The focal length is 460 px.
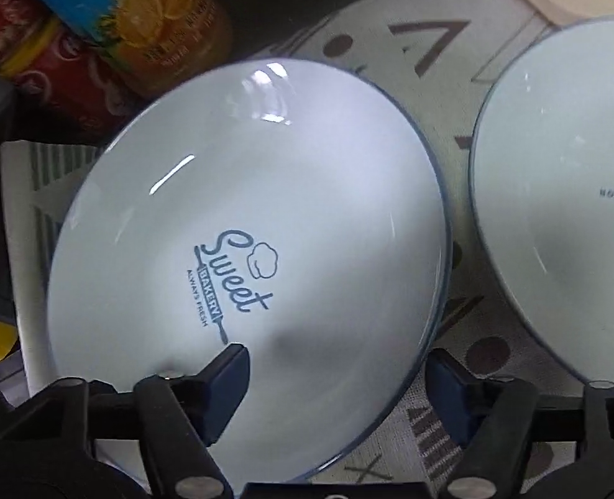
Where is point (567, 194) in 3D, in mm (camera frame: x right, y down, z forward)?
(110, -24, 174)

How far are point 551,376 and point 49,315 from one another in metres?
0.23

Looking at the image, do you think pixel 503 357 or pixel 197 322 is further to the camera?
pixel 197 322

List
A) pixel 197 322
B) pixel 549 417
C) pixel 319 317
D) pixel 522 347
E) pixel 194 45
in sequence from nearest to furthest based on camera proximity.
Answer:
pixel 549 417
pixel 522 347
pixel 319 317
pixel 197 322
pixel 194 45

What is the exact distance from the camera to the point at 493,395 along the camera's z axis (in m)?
0.09

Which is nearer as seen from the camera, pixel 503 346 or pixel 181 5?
pixel 503 346

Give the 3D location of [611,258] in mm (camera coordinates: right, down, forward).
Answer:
(123, 4, 159)

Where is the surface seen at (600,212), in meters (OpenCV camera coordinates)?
(0.122, -0.015, 0.166)

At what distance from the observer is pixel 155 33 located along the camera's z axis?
9.18 inches

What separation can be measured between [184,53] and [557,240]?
22.6 cm

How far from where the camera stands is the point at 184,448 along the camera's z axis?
0.222ft

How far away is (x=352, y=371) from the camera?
180 mm

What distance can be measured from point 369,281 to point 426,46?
0.428ft

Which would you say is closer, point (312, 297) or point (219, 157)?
point (312, 297)

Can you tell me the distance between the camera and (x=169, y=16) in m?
0.23

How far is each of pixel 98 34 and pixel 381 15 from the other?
163 millimetres

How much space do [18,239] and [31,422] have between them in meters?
0.18

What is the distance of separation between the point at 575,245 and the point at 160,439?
0.553 feet

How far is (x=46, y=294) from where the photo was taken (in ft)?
0.74

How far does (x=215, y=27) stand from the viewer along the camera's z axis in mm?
262

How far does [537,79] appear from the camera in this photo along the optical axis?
0.17 m

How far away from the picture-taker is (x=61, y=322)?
0.21 meters

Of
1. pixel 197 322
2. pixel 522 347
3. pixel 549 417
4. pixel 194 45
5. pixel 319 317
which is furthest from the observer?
pixel 194 45
